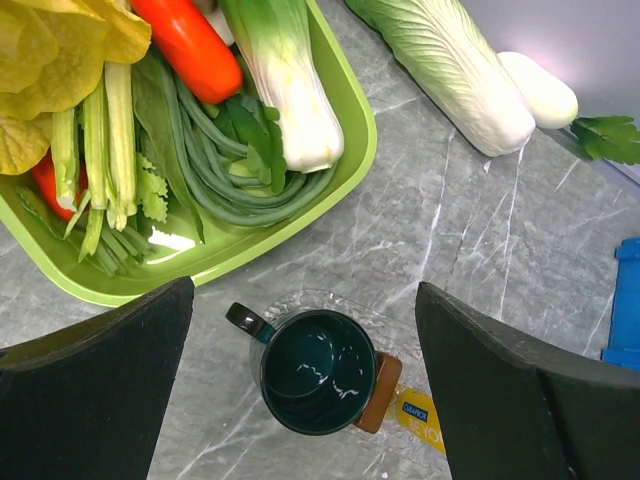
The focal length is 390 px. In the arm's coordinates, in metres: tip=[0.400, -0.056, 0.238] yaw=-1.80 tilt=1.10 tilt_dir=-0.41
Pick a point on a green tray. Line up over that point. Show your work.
Green tray: at (225, 259)
Spot straight below the gripper: (241, 302)
Gap right in the picture ≈ -0.013 m
Gap up in the picture ≈ 0.031 m
Picture right, in the arm's axes = (cos(yaw), sin(yaw)) = (cos(-1.80), sin(-1.80)) = (-0.227, -0.974)
Picture up, in the arm's axes = (-sin(yaw), cos(yaw)) = (0.974, -0.227)
Move = gap right * picture right + gap up * picture up = -0.013 * (-0.227, -0.974) + 0.031 * (0.974, -0.227) = (0.033, 0.006) m
New position = tip + move = (0.400, -0.056) + (0.033, 0.006) = (0.433, -0.050) m
Distance to move = sqrt(0.033^2 + 0.006^2) = 0.034 m
Already lined up (within 0.02 m)? 0.034 >= 0.02, so no
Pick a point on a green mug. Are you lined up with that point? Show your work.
Green mug: at (312, 357)
Spot straight below the gripper: (241, 302)
Gap right in the picture ≈ 0.074 m
Gap up in the picture ≈ -0.046 m
Picture right, in the arm's axes = (cos(yaw), sin(yaw)) = (cos(-1.80), sin(-1.80)) = (-0.227, -0.974)
Picture up, in the arm's axes = (-sin(yaw), cos(yaw)) = (0.974, -0.227)
Move = gap right * picture right + gap up * picture up = 0.074 * (-0.227, -0.974) + (-0.046) * (0.974, -0.227) = (-0.062, -0.062) m
New position = tip + move = (0.400, -0.056) + (-0.062, -0.062) = (0.338, -0.118) m
Distance to move = sqrt((-0.062)^2 + (-0.062)^2) = 0.088 m
Lined up (within 0.02 m)? 0.088 >= 0.02, so no
